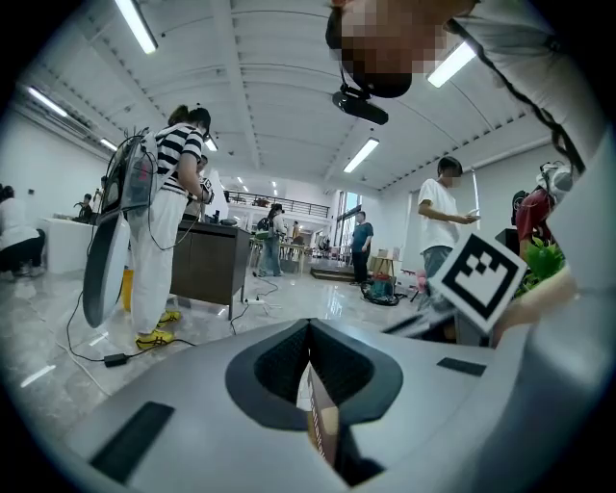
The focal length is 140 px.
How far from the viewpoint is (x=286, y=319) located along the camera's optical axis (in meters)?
1.256

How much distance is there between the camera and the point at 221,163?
344.1 cm

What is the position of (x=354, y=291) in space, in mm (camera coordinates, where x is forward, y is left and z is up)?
(2706, -918, -863)

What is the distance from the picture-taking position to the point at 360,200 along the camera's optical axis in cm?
477.8

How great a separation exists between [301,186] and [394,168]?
2819 millimetres

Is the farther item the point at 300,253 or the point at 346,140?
the point at 300,253

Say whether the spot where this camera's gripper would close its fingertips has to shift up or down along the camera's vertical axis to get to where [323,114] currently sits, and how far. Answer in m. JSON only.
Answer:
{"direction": "up", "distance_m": 2.224}

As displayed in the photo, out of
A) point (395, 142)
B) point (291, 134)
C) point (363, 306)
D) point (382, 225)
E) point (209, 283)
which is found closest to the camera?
point (209, 283)

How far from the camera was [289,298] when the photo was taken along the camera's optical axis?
6.040 ft

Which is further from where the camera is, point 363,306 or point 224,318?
point 363,306

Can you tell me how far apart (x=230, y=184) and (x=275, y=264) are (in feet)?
12.193

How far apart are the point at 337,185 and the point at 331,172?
0.512 meters

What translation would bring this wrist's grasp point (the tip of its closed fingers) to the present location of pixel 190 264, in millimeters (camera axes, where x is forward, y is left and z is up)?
(833, 919, -79)

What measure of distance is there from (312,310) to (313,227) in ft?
11.680

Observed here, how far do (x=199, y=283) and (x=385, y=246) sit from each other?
14.109ft

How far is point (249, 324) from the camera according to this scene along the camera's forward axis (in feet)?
3.451

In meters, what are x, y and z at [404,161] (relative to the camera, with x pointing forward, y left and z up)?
(2.574, -2.132, 1.897)

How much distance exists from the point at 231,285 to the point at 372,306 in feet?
5.976

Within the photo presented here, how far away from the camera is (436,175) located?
2263 mm

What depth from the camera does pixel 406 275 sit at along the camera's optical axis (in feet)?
9.330

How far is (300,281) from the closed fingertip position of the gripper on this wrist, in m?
2.887

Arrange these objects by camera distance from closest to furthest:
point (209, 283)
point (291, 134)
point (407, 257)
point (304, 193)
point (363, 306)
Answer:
point (209, 283)
point (363, 306)
point (291, 134)
point (407, 257)
point (304, 193)

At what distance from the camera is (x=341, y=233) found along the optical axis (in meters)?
4.739

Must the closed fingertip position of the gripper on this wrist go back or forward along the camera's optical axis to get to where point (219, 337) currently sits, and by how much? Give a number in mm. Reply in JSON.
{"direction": "forward", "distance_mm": 677}

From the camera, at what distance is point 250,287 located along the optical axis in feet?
6.569

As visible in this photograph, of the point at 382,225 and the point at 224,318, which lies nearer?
the point at 224,318

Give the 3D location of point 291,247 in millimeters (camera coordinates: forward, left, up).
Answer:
(3624, 418, -16)
